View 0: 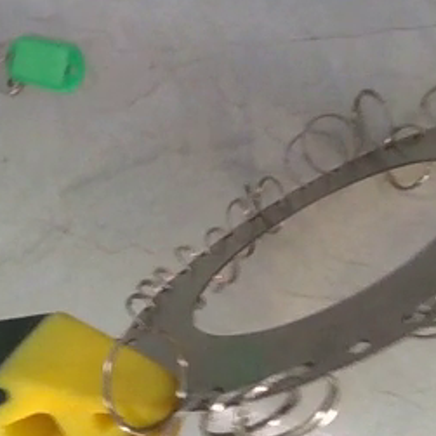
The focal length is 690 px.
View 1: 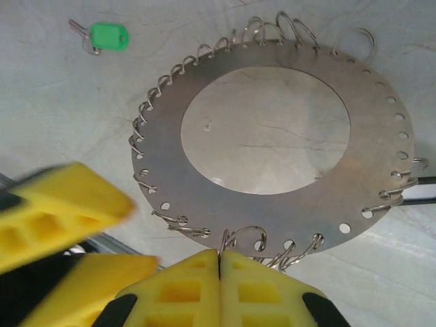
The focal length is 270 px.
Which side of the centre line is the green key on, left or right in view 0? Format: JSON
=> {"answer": "left"}
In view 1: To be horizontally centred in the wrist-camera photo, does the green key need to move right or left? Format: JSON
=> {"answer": "right"}
